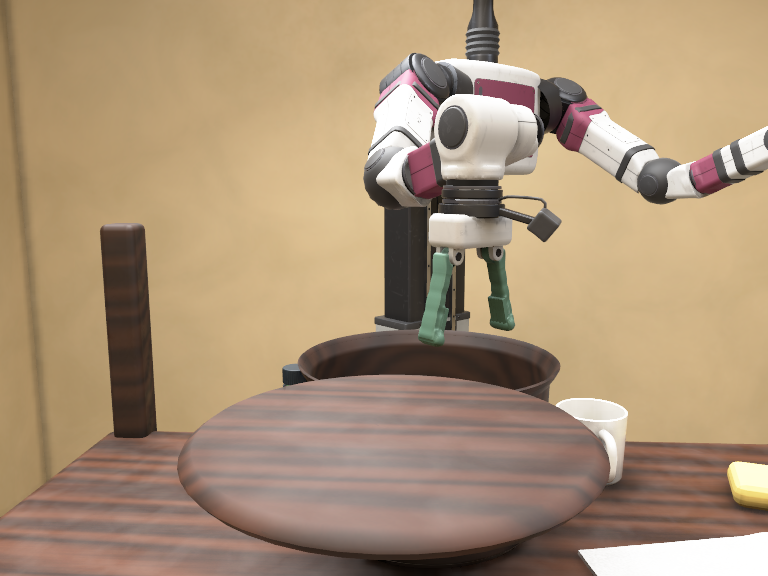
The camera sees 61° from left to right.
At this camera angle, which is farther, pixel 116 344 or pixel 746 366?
pixel 746 366

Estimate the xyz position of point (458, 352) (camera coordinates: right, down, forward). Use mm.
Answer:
(94, 82, 832)

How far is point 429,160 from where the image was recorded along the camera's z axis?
79.7 cm

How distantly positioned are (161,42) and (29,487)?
170.3 centimetres

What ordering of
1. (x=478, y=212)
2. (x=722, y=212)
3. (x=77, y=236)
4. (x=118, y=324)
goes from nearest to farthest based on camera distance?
(x=478, y=212), (x=118, y=324), (x=722, y=212), (x=77, y=236)

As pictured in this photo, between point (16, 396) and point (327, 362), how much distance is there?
2067mm

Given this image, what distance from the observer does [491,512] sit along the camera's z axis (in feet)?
1.126

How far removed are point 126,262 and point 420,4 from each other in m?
1.655

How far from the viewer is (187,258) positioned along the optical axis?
2.395 meters

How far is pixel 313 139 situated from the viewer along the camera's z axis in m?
2.299

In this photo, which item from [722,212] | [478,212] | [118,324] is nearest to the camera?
[478,212]

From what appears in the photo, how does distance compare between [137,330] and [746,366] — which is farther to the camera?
[746,366]

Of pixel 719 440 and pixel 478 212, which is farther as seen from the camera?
pixel 719 440

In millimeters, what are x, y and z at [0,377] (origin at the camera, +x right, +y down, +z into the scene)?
(-1336, 312, 2288)

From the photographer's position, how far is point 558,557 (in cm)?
64.5

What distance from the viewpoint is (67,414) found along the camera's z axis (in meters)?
2.521

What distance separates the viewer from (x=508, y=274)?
7.629 ft

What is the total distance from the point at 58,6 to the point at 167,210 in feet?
2.588

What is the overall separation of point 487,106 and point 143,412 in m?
0.652

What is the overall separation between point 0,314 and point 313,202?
1.155 meters

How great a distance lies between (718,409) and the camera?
234.9 cm

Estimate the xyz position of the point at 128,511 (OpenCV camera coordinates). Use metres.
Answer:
(-0.288, 0.252, 0.739)

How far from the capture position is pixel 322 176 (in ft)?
7.600
